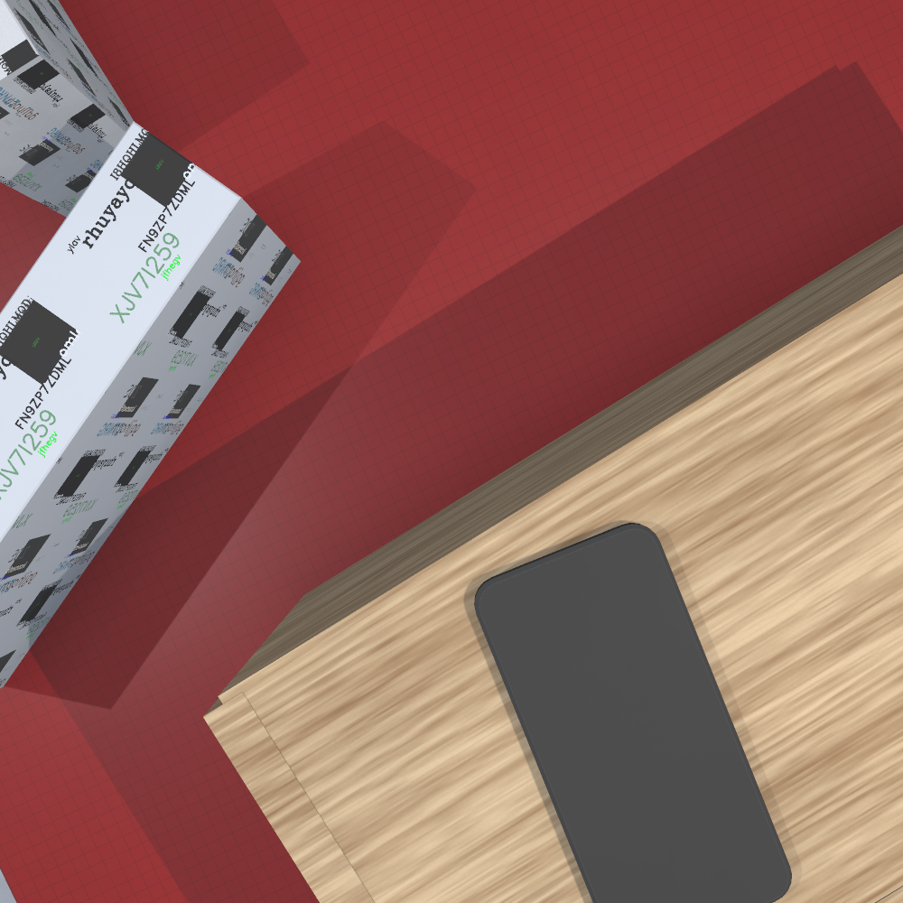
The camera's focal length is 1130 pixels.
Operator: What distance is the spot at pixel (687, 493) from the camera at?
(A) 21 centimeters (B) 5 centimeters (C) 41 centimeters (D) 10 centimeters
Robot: (C)
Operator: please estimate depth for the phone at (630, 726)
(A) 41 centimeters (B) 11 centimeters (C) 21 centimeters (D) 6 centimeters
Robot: (A)
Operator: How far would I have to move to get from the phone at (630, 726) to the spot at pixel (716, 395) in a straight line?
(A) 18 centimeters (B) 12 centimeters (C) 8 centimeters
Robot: (B)
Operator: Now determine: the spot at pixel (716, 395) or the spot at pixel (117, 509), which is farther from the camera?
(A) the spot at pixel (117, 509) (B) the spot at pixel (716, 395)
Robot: (A)
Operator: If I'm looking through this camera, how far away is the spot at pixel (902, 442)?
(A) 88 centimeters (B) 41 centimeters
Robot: (B)
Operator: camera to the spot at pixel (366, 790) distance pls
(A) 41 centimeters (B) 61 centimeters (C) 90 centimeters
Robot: (A)
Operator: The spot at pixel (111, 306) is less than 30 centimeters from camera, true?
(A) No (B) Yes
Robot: (A)
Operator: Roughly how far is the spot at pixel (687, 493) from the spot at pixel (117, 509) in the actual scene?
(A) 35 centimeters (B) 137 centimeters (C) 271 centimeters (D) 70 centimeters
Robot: (A)
